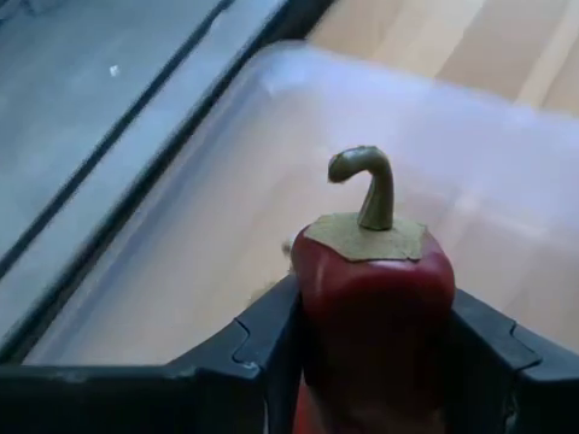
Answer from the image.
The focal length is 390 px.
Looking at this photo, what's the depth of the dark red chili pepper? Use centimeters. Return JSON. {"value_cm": 7.7}
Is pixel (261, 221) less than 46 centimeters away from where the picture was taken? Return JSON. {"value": true}
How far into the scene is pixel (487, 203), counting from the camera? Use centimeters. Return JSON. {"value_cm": 18.8}
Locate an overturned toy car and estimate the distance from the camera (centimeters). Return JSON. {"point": null, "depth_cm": null}
